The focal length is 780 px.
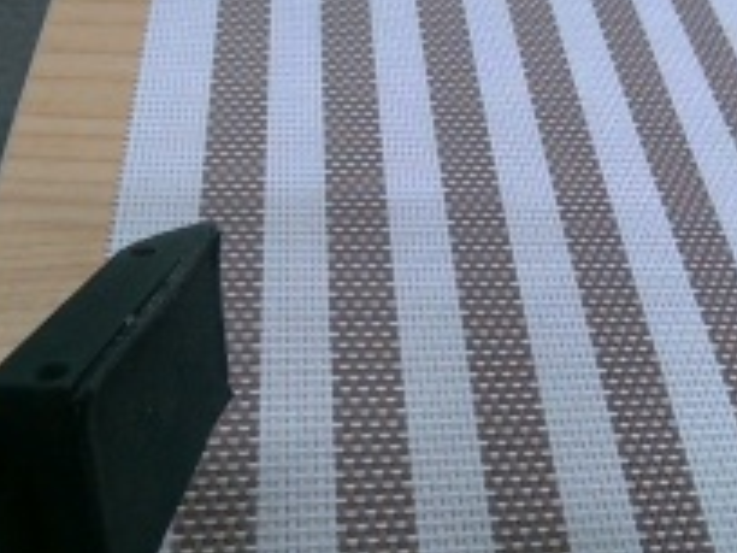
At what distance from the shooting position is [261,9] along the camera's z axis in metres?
0.179

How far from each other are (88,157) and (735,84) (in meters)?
0.146

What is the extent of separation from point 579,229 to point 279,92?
69 mm

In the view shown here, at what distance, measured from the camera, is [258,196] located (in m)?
0.150

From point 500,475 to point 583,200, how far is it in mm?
61

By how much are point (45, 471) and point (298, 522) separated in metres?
0.056

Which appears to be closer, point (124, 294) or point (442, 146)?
point (124, 294)

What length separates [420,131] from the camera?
0.534ft

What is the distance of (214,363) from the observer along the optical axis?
0.095 metres

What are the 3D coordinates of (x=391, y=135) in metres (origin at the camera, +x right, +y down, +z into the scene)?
(0.005, -0.029, 0.161)

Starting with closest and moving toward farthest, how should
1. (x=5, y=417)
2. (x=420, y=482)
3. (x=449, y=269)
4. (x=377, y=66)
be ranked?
(x=5, y=417) → (x=420, y=482) → (x=449, y=269) → (x=377, y=66)

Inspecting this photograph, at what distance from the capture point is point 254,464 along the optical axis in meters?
0.122

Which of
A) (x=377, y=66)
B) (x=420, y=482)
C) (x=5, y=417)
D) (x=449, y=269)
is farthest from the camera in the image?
(x=377, y=66)

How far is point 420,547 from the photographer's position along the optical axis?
117 mm

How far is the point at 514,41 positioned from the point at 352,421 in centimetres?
10.3

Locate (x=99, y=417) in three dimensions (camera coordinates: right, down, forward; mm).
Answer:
(-22, 12, 68)

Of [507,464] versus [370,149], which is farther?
[370,149]

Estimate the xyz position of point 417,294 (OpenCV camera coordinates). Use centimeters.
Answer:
(0.9, 0.3, 14.1)

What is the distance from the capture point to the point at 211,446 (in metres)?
0.124

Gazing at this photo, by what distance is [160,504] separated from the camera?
81mm

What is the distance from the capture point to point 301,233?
14.6 centimetres

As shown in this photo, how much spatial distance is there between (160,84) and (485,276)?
0.078 meters

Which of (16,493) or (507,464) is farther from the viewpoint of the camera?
(507,464)
